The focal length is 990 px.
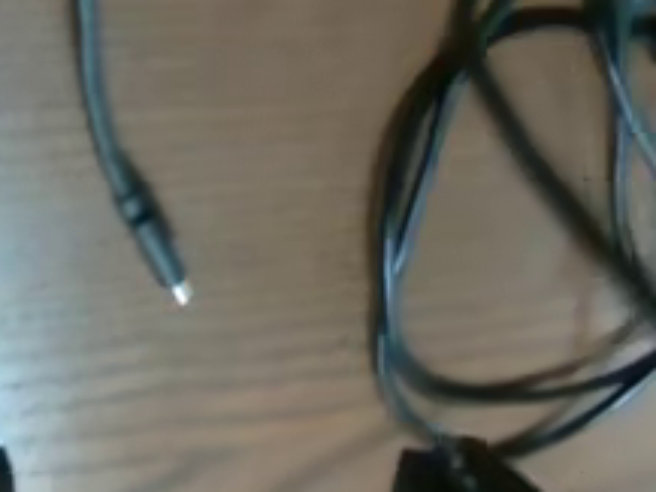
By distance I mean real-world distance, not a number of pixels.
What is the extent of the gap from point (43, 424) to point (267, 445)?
0.225ft

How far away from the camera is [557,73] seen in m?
0.275

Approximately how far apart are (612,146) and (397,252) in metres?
0.076

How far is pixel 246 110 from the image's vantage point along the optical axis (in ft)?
0.749

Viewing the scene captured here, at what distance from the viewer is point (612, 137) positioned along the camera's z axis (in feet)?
0.977

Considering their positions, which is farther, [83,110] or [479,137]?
[479,137]

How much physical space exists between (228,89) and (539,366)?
0.158 meters

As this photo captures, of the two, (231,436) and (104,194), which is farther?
(231,436)

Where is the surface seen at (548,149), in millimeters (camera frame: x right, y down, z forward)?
(61, -28, 286)

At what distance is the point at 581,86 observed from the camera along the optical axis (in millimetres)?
282

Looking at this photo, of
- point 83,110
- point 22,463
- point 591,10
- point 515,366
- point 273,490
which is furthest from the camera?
point 515,366

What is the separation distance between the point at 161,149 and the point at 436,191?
8.4cm

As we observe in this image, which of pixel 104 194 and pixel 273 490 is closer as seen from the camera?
pixel 104 194

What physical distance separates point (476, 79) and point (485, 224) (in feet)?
0.151

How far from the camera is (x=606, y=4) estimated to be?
27.2cm

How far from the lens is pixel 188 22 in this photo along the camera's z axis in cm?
21.0

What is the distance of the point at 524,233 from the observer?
298mm

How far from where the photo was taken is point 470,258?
29.1cm

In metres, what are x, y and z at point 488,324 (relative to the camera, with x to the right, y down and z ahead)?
(0.047, 0.023, 0.308)

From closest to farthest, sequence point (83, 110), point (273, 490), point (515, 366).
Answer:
point (83, 110), point (273, 490), point (515, 366)

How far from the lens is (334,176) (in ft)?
0.824

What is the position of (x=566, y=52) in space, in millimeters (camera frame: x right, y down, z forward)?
(64, -53, 273)

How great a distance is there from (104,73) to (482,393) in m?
0.170
